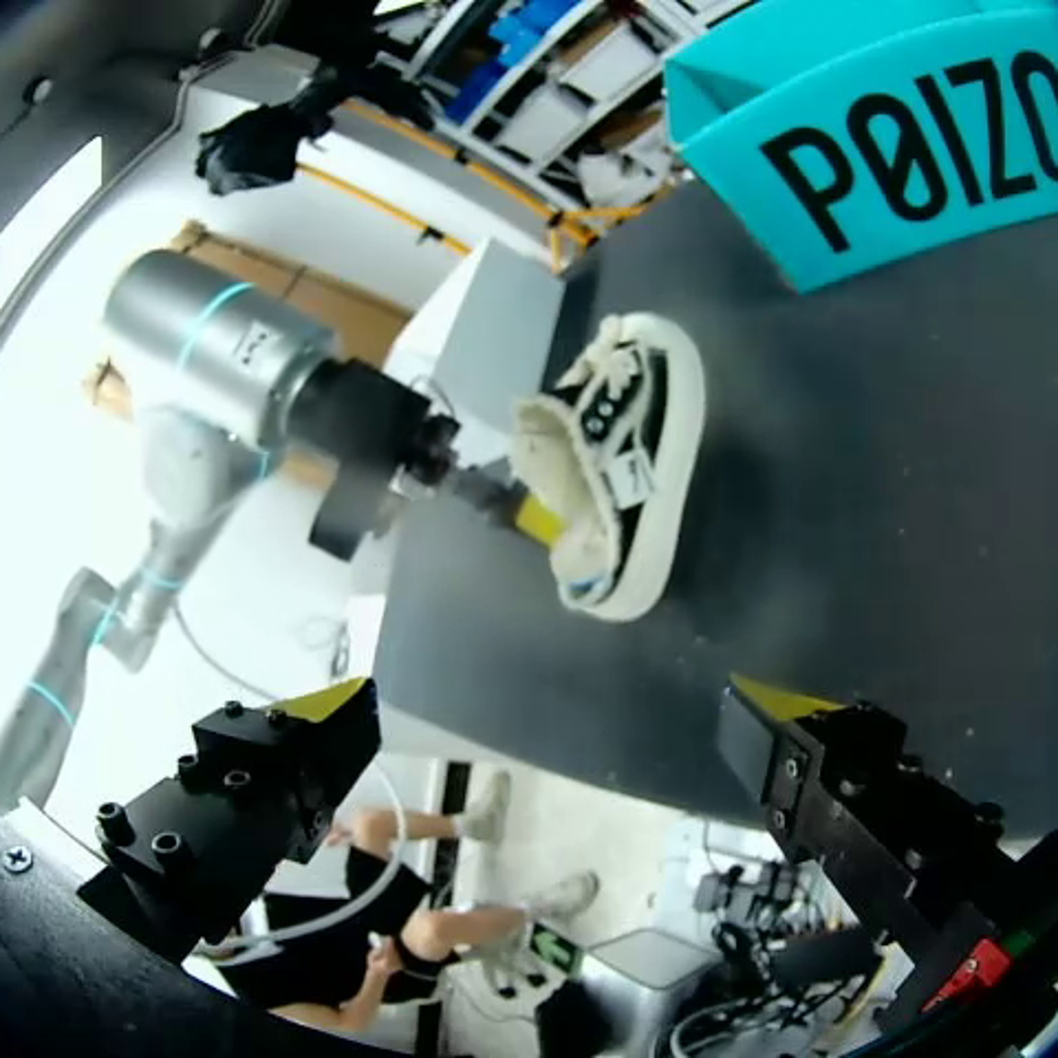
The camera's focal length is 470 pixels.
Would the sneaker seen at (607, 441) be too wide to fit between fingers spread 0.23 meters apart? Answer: No
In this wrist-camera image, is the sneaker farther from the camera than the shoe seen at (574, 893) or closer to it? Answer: Closer
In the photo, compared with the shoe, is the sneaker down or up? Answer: Up
